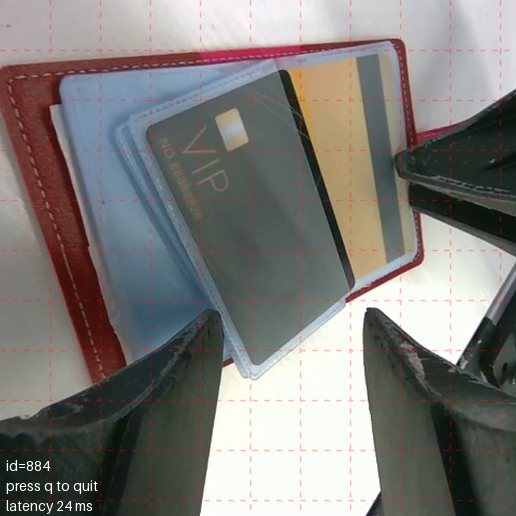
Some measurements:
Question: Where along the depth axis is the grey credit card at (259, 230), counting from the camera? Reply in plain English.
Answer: The camera is 15.8 centimeters from the grey credit card at (259, 230).

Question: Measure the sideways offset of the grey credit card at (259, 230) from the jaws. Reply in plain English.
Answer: Should be 1.1 centimeters left.

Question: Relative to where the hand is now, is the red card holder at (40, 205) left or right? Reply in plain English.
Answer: Left!

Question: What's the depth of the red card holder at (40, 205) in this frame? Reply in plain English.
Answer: Estimated at 12.4 centimeters.

